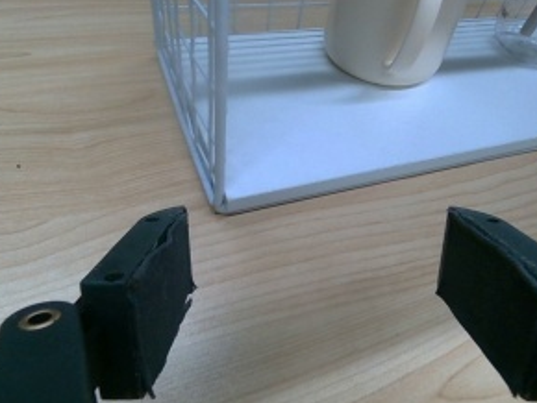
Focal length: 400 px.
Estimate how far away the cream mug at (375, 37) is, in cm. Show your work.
Physical size ≈ 7.7 cm
Edges: (326, 37), (450, 37)
Size in the image = 450 - 326 = 124 px
Distance = focal length × physical size / size in the image = 400 × 7.7 / 124 = 24.8 cm
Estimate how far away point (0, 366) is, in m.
0.055
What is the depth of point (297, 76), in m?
0.265
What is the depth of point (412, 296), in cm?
18.9
